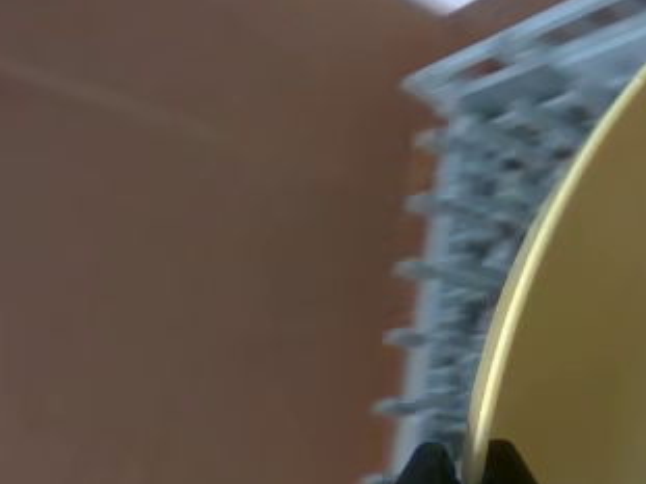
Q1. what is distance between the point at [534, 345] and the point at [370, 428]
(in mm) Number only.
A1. 579

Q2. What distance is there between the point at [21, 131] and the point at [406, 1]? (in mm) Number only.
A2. 390

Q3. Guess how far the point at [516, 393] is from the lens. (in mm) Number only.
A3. 104

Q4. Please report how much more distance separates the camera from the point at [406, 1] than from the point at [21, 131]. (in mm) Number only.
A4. 169

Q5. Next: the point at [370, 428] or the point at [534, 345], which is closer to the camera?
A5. point at [534, 345]

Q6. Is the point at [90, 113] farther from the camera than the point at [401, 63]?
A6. no

